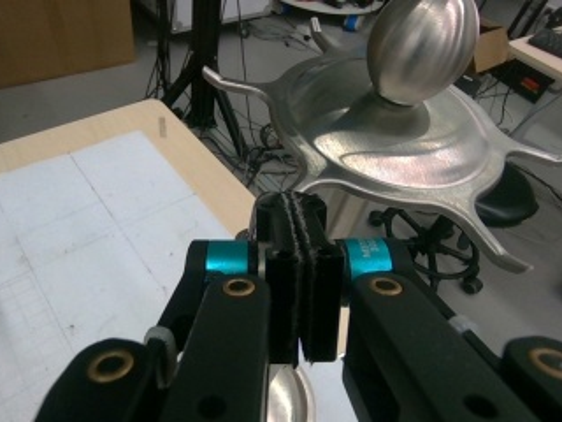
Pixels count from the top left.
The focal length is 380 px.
Operator: Quick one: depth of the spot at [21, 387] (cm)? Format: JSON
Robot: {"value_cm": 38.7}
Operator: How far away does the spot at [13, 109] sit from the point where this was shot (cm)? Format: JSON
Robot: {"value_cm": 155.6}
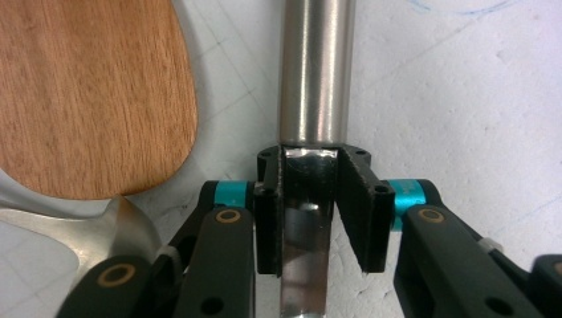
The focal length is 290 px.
Operator: Quick one: depth of the spot at [385, 221] (cm)? Format: JSON
Robot: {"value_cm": 6.9}
Operator: How far away does the spot at [251, 199] sit from the point where this was shot (cm)? Format: JSON
Robot: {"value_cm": 7.8}
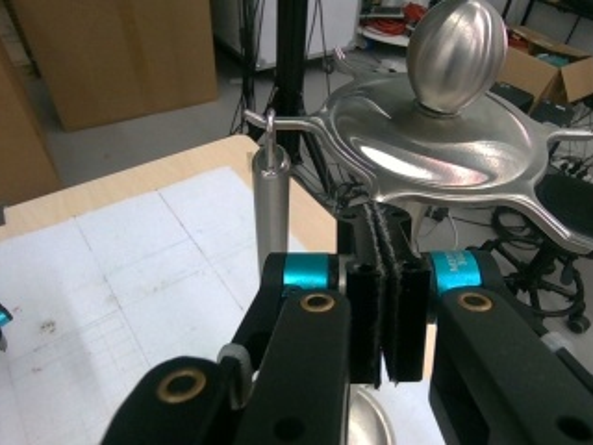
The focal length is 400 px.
Operator: Quick one: depth of the spot at [130, 345] (cm)? Format: JSON
Robot: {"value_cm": 49.5}
Operator: How far away does the spot at [315, 343] sit from the point where this was shot (cm)? Format: JSON
Robot: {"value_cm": 6.0}
